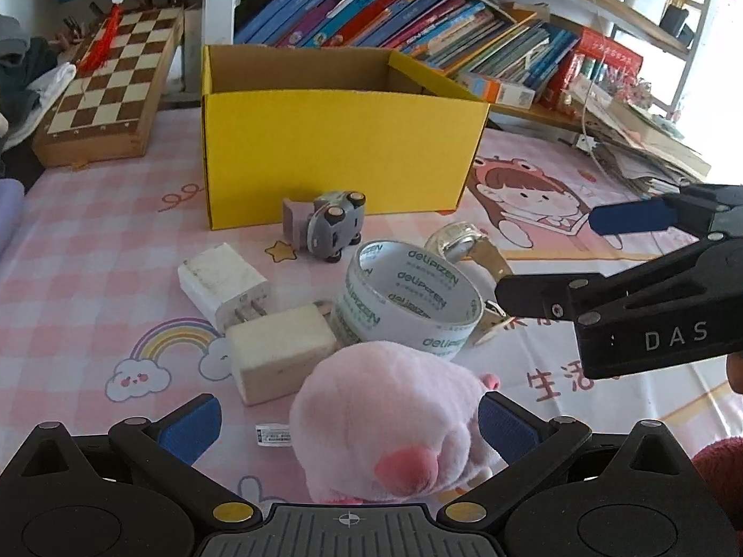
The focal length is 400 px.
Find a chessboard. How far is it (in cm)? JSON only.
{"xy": [103, 117], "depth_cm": 34.6}
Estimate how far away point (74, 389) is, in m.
0.195
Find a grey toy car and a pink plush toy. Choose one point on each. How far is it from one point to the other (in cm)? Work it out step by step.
Grey toy car: pixel (322, 227), depth ≈ 27.7 cm
Pink plush toy: pixel (383, 419), depth ≈ 13.4 cm
Gap across the image ≈ 9.9 cm
Depth gap = 27.7 - 13.4 = 14.3 cm
Straight-line distance = √(gap across the image² + depth gap²) = √(9.9² + 14.3²) = 17.4 cm
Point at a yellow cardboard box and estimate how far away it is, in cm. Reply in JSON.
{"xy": [298, 124], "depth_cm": 26.4}
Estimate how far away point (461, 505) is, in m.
0.062
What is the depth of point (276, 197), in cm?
30.6
